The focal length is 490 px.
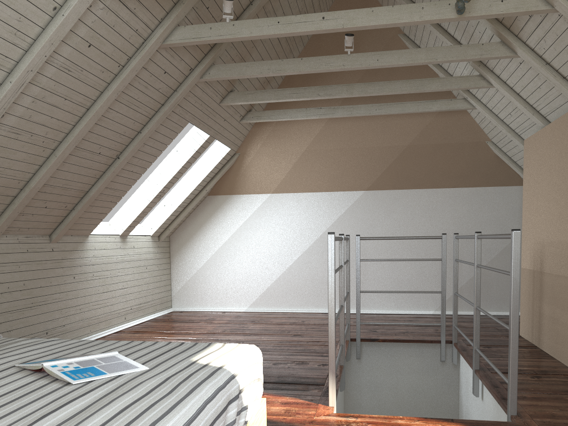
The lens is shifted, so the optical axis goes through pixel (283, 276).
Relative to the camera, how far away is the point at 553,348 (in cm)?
319

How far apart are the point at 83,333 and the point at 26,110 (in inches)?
78.7

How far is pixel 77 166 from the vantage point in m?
3.07

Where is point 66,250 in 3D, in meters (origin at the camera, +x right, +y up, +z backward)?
(-1.64, 0.19, -3.67)

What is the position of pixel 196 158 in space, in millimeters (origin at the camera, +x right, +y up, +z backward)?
(-789, 1055, -4380)

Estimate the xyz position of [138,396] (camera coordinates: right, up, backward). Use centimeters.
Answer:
(-31, -26, -104)

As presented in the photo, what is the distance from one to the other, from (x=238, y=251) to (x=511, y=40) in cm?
333

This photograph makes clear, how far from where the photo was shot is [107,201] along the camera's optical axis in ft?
12.2

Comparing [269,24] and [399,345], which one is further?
[399,345]

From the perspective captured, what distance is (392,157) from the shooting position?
15.8 ft

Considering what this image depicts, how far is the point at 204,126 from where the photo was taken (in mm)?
4004

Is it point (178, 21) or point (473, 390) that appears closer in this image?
point (178, 21)

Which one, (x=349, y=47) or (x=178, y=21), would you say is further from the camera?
(x=349, y=47)

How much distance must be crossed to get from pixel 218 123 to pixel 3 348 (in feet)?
10.1

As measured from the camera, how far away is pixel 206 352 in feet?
4.88

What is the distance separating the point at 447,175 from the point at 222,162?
7.46ft

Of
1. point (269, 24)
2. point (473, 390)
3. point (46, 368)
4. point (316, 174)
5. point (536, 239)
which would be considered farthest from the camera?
point (316, 174)

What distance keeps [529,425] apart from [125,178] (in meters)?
3.07

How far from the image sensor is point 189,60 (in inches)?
121

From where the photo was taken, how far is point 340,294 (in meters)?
3.04

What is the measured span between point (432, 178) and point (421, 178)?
0.36 feet

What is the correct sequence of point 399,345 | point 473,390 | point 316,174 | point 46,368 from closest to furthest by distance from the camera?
point 46,368
point 473,390
point 399,345
point 316,174

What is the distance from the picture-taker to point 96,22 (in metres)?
2.27
